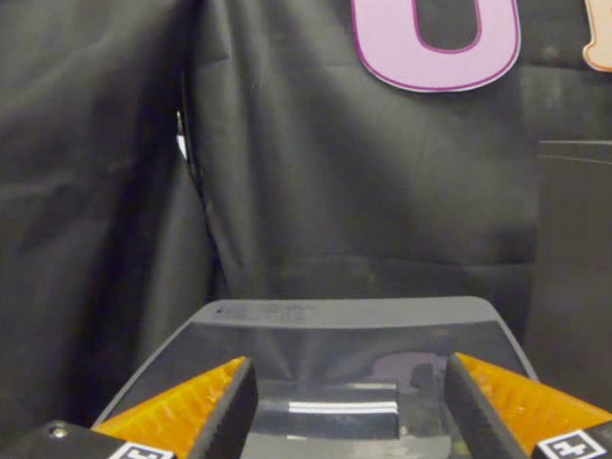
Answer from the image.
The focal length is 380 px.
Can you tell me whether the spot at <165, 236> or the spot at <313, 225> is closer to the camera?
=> spot at <165, 236>
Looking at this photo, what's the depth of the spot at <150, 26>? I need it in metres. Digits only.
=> 0.409
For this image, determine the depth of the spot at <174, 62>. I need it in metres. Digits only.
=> 0.475
